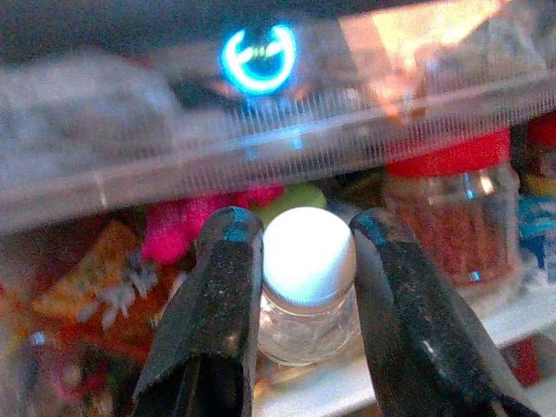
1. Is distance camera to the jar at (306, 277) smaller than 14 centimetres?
yes
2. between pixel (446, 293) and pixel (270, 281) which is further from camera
pixel (270, 281)
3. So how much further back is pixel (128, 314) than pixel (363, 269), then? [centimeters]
19.5
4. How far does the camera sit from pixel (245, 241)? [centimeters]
7.9
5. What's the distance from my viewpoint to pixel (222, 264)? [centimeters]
6.9
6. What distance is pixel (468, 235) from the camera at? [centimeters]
25.2
